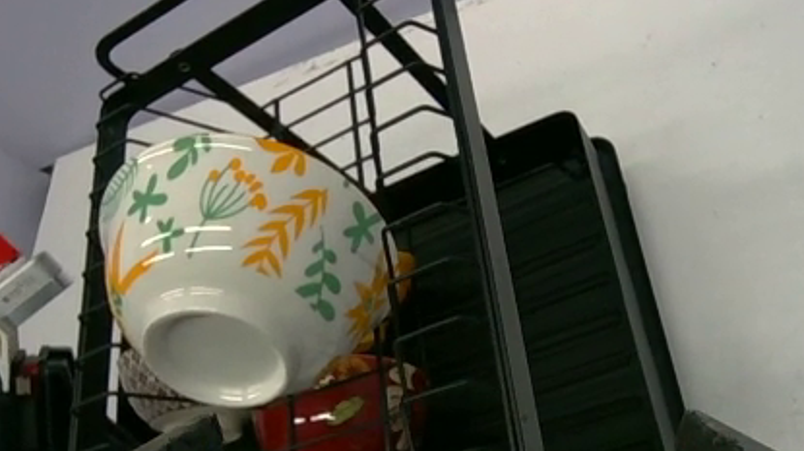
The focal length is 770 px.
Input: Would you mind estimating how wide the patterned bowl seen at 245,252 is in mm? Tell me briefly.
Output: The patterned bowl seen at 245,252: about 94 mm.
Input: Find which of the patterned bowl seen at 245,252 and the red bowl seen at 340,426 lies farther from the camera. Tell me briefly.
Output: The red bowl is further.
